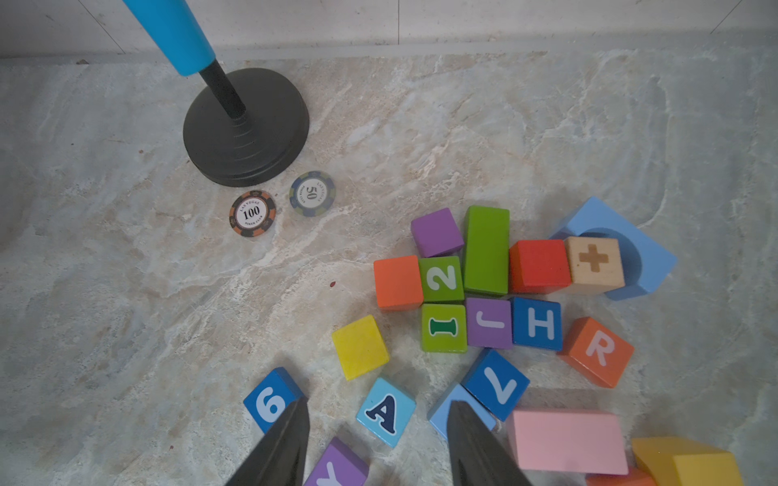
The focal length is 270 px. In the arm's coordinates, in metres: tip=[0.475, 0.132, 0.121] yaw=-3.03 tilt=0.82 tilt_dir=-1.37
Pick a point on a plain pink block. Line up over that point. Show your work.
Plain pink block: at (571, 441)
Going straight down, the gripper lands at: (390, 392)
Offset right in the picture ~ 0.109 m
Offset up in the picture ~ -0.023 m
Picture right, in the arm's axes = (cos(yaw), sin(yaw)) = (cos(-3.03), sin(-3.03)) = (-0.994, -0.111)
Picture up, in the arm's axes = (-sin(yaw), cos(yaw)) = (0.111, -0.994)
Move = offset right * picture right + offset up * picture up = 0.109 * (-0.994, -0.111) + (-0.023) * (0.111, -0.994) = (-0.111, 0.011) m
Goal = tip + move = (0.475, 0.132) + (-0.111, 0.011) = (0.364, 0.143) m
Distance to move = sqrt((-0.111)**2 + 0.011**2) = 0.112 m
Lined up before moving (within 0.02 m)? 0.112 >= 0.02, so no
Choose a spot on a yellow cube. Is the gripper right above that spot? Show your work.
Yellow cube: at (679, 461)
Going straight down, the gripper lands at: (390, 392)
Offset right in the picture ~ 0.155 m
Offset up in the picture ~ -0.027 m
Picture right, in the arm's axes = (cos(yaw), sin(yaw)) = (cos(-3.03), sin(-3.03)) = (-0.994, -0.111)
Picture up, in the arm's axes = (-sin(yaw), cos(yaw)) = (0.111, -0.994)
Move = offset right * picture right + offset up * picture up = 0.155 * (-0.994, -0.111) + (-0.027) * (0.111, -0.994) = (-0.157, 0.010) m
Goal = tip + move = (0.475, 0.132) + (-0.157, 0.010) = (0.318, 0.142) m
Distance to move = sqrt((-0.157)**2 + 0.010**2) = 0.157 m
Lined up (within 0.02 m)? 0.157 >= 0.02, so no
